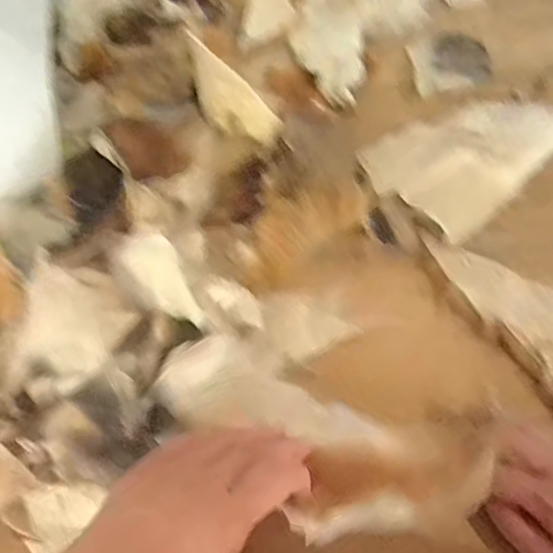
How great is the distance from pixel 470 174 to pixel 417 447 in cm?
28.4

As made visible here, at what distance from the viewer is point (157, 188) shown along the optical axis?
0.542 m

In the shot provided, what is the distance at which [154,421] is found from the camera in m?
0.436

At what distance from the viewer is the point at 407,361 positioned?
1.587 feet

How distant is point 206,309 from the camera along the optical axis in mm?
481

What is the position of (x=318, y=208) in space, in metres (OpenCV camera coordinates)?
(0.038, -0.062, 0.510)

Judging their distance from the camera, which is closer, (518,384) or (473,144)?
(518,384)

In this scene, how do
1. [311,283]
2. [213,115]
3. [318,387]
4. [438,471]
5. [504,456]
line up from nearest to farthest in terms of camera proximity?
[438,471]
[504,456]
[318,387]
[311,283]
[213,115]

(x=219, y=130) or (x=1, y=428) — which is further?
(x=219, y=130)

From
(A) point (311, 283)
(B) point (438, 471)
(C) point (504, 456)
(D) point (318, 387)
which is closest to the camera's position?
(B) point (438, 471)

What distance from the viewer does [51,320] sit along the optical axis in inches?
17.09

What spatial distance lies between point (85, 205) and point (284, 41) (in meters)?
0.292

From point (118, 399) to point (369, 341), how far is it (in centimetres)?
21.7

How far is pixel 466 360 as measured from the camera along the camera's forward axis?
1.571 feet

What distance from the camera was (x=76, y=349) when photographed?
0.431 m

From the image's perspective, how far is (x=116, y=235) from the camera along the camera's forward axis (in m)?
0.517

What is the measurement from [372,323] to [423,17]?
1.265ft

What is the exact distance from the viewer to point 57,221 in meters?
0.492

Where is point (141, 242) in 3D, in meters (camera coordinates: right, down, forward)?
(-0.119, -0.030, 0.481)

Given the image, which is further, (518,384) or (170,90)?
(170,90)

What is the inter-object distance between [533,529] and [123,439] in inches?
11.52

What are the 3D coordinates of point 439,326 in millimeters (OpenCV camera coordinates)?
(141, 44, 493)

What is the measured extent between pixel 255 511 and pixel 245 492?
0.036 ft
